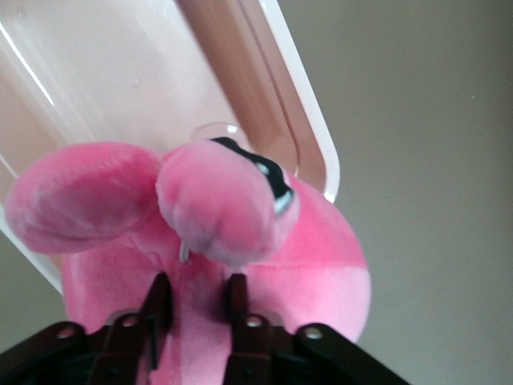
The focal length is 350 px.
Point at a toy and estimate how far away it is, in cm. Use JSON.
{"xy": [205, 211], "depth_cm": 12.9}
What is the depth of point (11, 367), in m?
0.095
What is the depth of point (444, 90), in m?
0.431
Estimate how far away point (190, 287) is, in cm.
14.5
